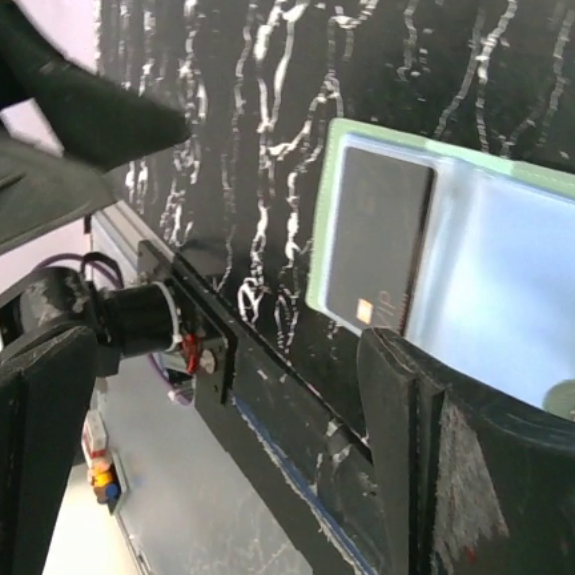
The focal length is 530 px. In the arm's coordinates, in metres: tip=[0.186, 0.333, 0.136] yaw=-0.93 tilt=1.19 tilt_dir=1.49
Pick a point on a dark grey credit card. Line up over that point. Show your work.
Dark grey credit card: at (385, 189)
Where the gripper would land: (475, 294)
Error right in the picture ~ -0.047 m
Error up in the picture ~ 0.037 m
Picture right, in the arm's axes = (cos(yaw), sin(yaw)) = (cos(-0.93), sin(-0.93)) = (0.598, -0.802)
Picture up, in the arm's axes = (-sin(yaw), cos(yaw)) = (0.802, 0.598)
Move = error right * picture right + error up * picture up = -0.047 * (0.598, -0.802) + 0.037 * (0.802, 0.598) = (0.002, 0.060) m
Target = tip + move = (0.186, 0.333) + (0.002, 0.060) = (0.188, 0.393) m
Distance to move = sqrt(0.002**2 + 0.060**2) = 0.060 m
Already lined up (within 0.02 m)? 0.060 >= 0.02, so no
